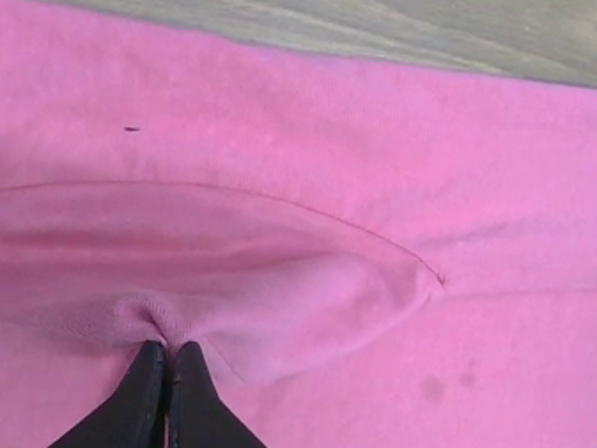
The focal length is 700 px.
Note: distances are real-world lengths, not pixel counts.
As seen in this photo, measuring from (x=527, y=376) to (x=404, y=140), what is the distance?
138mm

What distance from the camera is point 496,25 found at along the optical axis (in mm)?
334

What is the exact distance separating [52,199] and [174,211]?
0.046m

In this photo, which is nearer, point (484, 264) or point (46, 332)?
point (46, 332)

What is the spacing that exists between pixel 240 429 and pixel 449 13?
0.267 metres

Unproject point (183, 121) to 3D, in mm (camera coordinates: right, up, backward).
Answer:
(-43, 38, -259)

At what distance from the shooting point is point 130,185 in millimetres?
251

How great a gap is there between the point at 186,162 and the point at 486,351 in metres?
0.176

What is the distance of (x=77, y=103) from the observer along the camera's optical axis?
0.784 feet

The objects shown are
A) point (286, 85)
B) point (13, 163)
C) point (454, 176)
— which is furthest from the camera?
point (454, 176)

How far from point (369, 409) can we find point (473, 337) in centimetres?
6.4

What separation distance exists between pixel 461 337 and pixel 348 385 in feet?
0.207

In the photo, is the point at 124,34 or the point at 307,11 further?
the point at 307,11

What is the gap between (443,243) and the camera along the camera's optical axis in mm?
322

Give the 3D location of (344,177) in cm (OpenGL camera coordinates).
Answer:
(1.8, 1.9, -29.6)

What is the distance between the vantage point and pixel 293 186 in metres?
0.284

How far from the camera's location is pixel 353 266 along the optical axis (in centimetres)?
29.2

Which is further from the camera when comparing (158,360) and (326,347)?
(326,347)

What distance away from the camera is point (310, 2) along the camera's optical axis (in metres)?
0.288

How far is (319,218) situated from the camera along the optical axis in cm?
29.0

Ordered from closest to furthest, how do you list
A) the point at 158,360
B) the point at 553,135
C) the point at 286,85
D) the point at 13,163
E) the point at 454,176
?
the point at 158,360
the point at 13,163
the point at 286,85
the point at 454,176
the point at 553,135

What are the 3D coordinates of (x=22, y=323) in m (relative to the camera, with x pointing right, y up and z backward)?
(-0.099, -0.035, -0.237)

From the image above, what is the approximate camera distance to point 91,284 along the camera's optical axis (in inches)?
9.59
